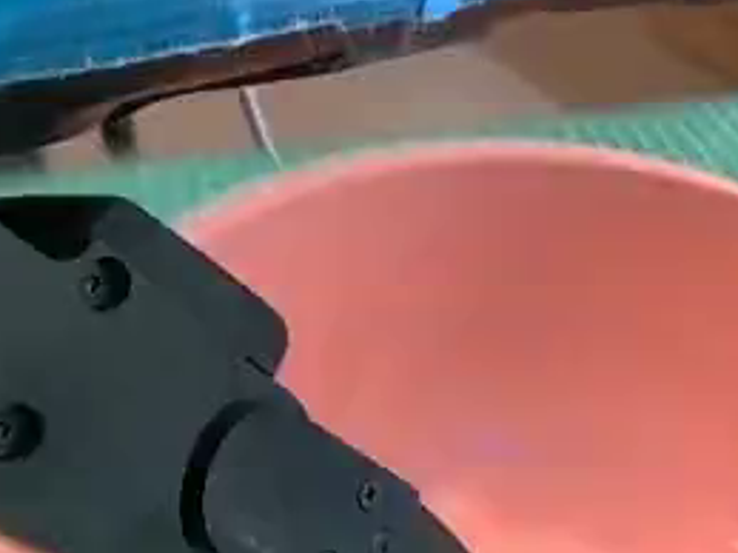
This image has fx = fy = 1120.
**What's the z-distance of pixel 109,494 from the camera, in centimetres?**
9.0 cm

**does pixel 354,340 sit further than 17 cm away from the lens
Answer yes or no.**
yes

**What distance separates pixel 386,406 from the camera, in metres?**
0.287 m

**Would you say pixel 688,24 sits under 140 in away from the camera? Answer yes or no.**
yes

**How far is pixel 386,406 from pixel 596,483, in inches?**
2.3 in

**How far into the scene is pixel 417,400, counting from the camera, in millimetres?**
290 mm

